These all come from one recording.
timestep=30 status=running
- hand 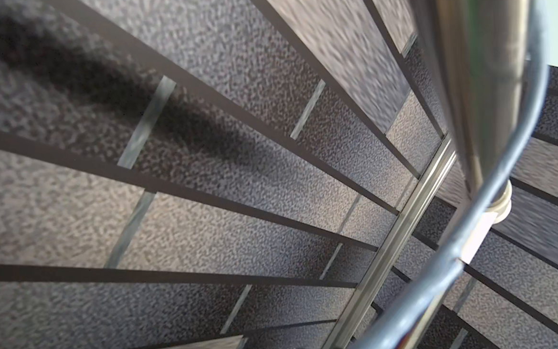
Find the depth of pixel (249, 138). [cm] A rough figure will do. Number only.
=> 32
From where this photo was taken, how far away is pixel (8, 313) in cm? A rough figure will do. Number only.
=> 25
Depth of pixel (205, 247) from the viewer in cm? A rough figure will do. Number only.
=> 35
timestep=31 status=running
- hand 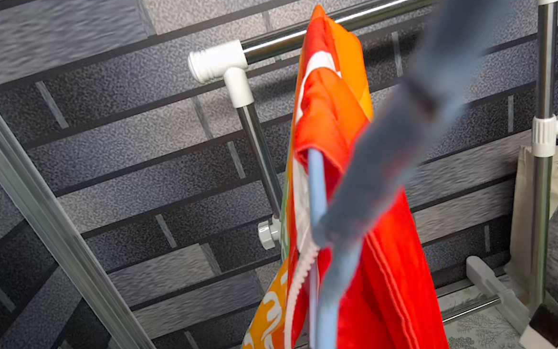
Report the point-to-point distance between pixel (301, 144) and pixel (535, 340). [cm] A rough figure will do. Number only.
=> 33
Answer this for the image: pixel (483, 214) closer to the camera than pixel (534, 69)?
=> No.
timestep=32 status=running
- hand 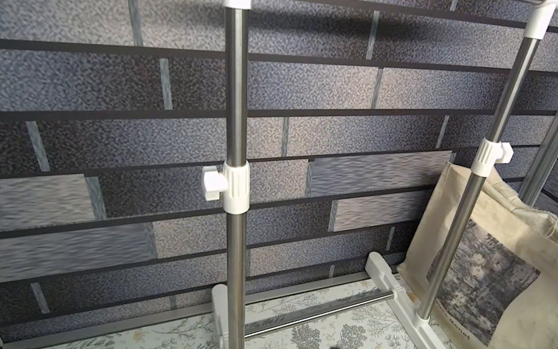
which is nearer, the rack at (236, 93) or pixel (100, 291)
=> rack at (236, 93)
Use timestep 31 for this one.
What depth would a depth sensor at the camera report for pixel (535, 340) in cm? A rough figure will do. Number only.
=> 27
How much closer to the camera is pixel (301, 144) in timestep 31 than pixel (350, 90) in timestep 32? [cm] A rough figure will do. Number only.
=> 47
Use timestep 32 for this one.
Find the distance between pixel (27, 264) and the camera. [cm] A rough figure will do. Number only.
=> 56
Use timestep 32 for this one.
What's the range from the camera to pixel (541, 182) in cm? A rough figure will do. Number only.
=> 77
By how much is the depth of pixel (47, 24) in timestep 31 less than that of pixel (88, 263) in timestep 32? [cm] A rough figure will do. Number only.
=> 9
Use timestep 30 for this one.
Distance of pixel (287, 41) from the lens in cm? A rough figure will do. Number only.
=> 31
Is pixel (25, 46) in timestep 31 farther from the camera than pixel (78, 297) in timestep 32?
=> No.
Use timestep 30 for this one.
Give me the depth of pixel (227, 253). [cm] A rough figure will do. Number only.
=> 38
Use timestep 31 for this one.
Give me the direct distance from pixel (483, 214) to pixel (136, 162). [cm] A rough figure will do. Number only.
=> 72
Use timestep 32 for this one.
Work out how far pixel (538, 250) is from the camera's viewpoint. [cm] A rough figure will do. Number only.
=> 50
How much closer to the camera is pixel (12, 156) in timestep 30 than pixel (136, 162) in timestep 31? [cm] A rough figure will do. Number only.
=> 37
